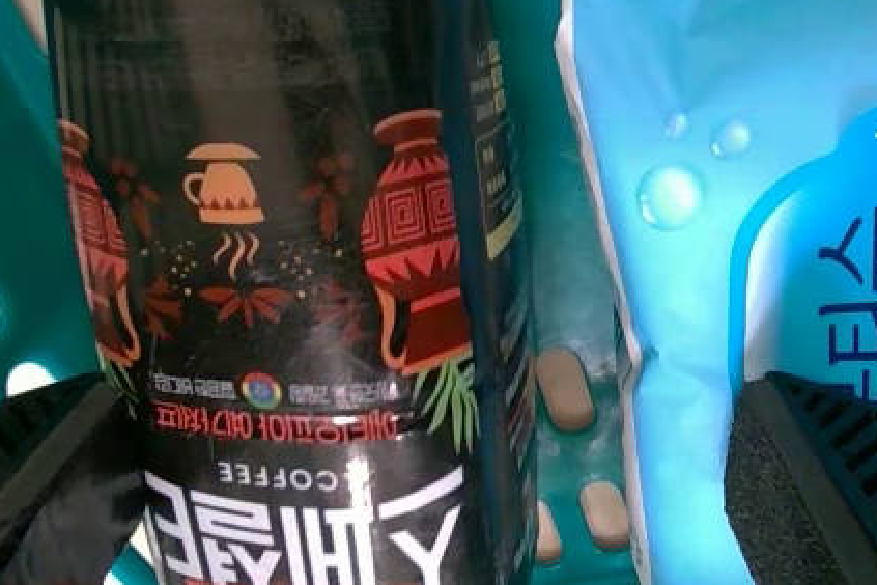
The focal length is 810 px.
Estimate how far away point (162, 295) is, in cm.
10.3
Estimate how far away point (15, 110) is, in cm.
15.8
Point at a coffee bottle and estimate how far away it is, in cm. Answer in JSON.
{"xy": [303, 320], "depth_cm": 10.2}
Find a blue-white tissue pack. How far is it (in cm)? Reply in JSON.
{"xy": [824, 237], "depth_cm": 10.9}
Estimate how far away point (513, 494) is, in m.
0.133
